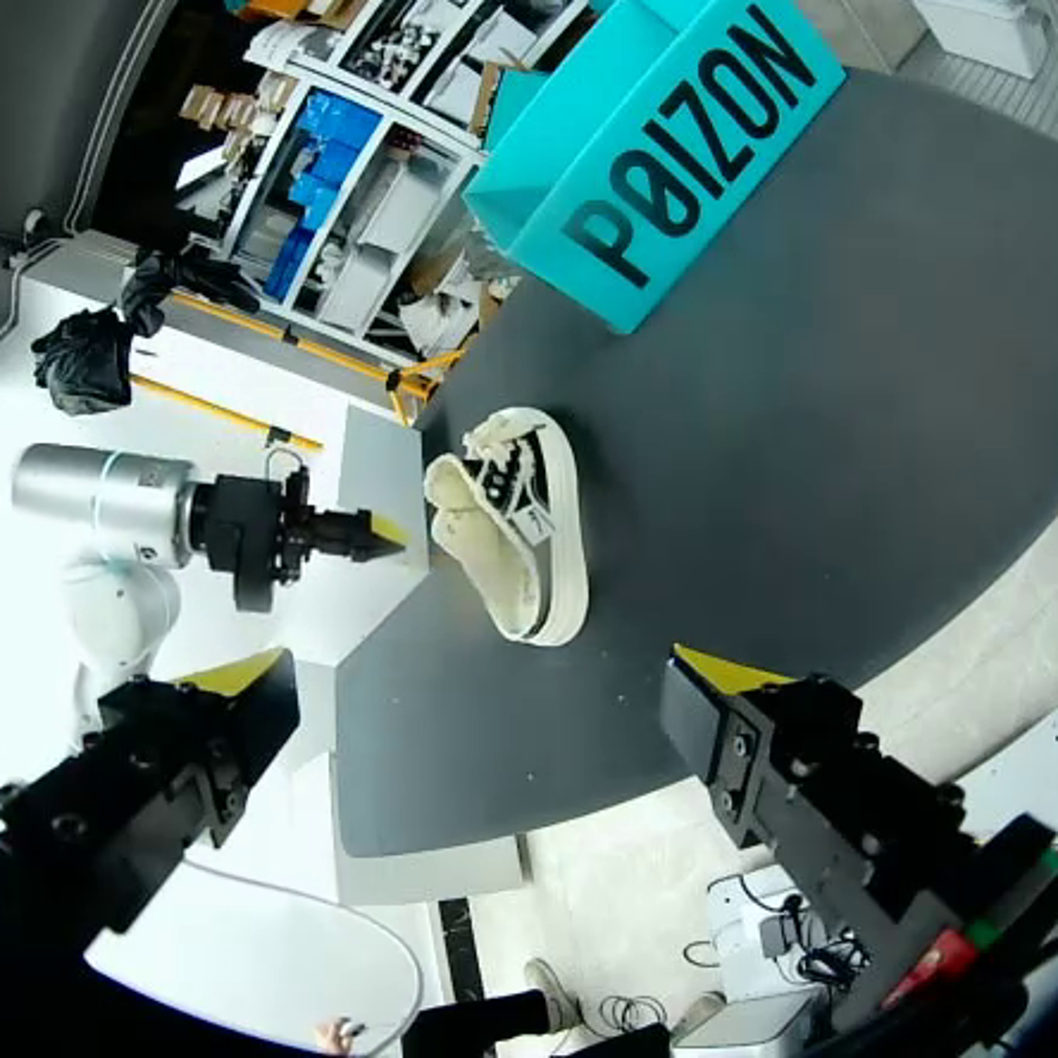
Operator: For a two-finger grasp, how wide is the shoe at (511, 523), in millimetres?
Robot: Looks like 132 mm.
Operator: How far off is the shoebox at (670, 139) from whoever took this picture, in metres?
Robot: That's 0.329 m.
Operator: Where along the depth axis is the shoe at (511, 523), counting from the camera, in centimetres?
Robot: I'd estimate 42.0 cm.
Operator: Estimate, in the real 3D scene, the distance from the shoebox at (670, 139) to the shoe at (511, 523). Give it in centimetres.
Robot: roughly 36.2 cm
